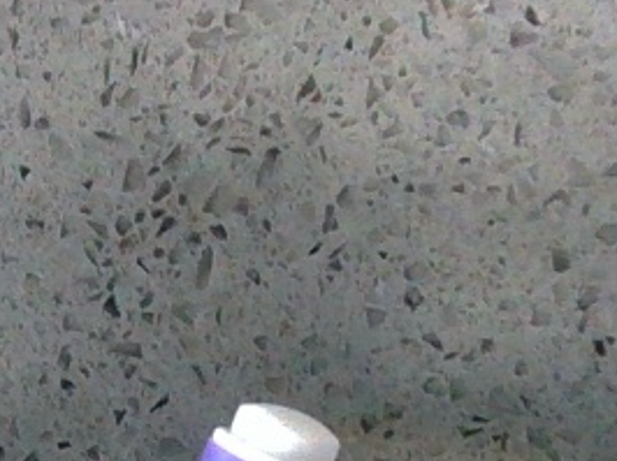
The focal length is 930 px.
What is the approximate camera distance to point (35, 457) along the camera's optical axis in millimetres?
102

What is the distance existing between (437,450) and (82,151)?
5.3 cm

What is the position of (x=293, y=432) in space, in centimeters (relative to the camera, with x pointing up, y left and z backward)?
(-2.1, 0.1, -9.4)

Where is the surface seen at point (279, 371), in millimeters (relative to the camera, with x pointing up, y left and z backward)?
(-16, 3, -105)

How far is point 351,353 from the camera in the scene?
105 millimetres

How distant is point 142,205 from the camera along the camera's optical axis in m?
0.106

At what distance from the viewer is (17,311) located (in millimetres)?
104

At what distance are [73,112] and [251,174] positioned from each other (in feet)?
0.072

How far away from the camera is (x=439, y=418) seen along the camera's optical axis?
105 millimetres

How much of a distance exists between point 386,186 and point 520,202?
15mm

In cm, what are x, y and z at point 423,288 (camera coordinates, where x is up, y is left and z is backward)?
(-0.7, -1.2, -10.7)

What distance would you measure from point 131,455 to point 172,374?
1.1cm

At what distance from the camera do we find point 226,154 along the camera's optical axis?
10.8 centimetres

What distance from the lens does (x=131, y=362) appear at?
0.340 ft

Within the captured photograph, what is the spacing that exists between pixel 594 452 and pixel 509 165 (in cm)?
3.3

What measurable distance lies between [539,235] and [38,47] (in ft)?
0.199

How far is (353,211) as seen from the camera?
0.108 m

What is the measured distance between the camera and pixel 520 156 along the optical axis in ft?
0.359
